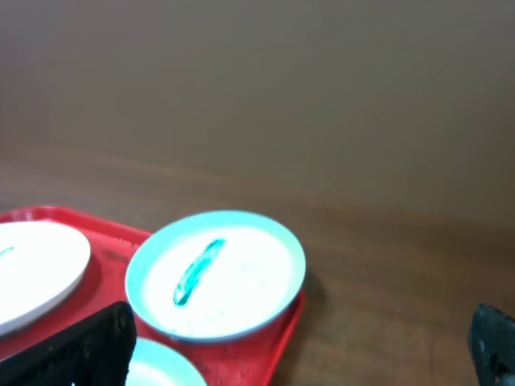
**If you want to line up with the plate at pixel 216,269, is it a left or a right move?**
Pretty sure it's left.

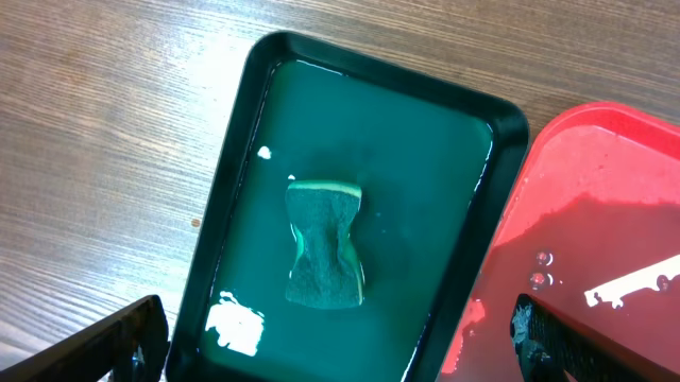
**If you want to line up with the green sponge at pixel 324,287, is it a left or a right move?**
Pretty sure it's left.

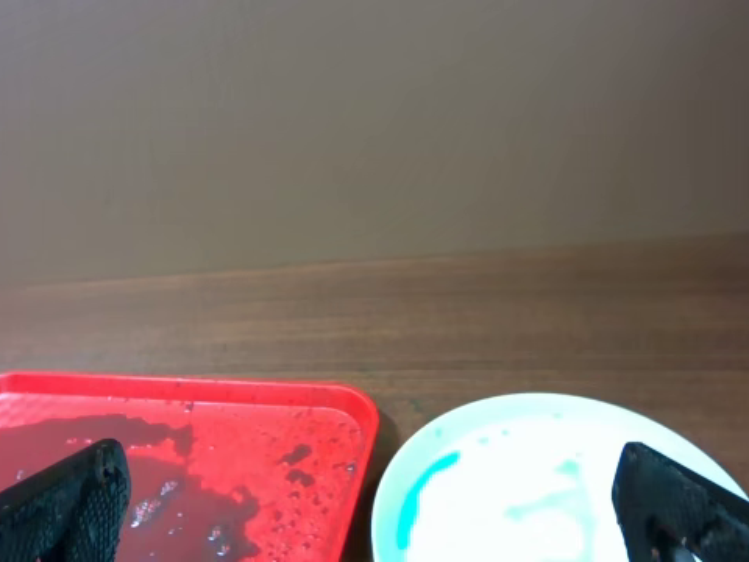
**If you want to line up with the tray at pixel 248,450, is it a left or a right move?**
Pretty sure it's left.

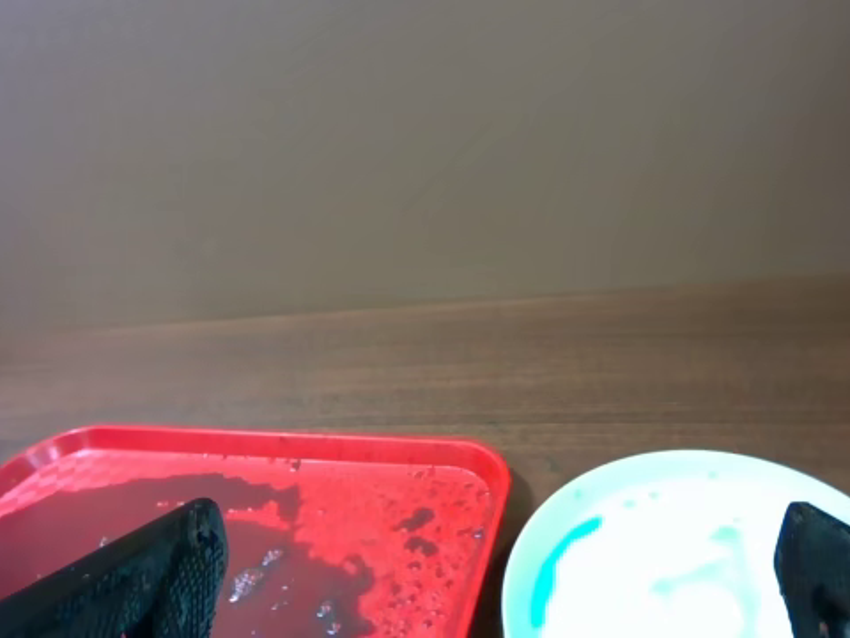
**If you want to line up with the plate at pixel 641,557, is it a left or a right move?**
Pretty sure it's right.

